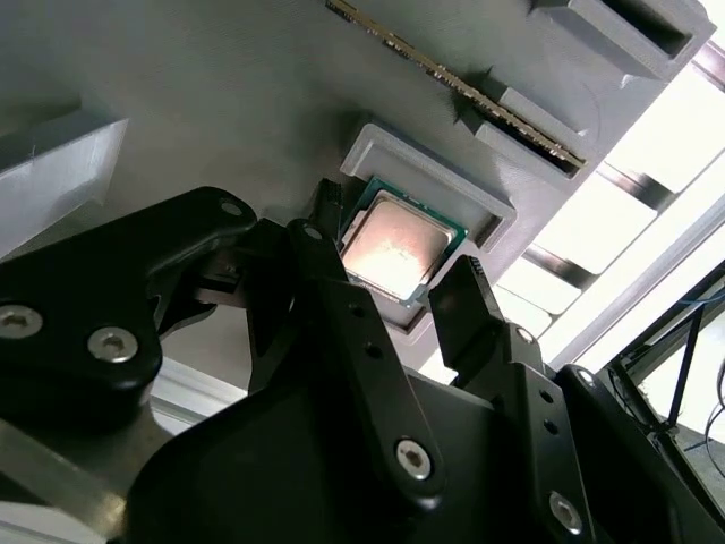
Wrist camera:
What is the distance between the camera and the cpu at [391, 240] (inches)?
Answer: 5.9 inches.
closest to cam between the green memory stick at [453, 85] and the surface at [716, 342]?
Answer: The green memory stick at [453, 85].
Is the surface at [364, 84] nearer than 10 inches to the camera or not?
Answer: Yep.
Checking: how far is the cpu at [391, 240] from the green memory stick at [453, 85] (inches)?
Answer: 2.0 inches.
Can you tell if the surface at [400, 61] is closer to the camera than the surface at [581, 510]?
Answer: Nope.
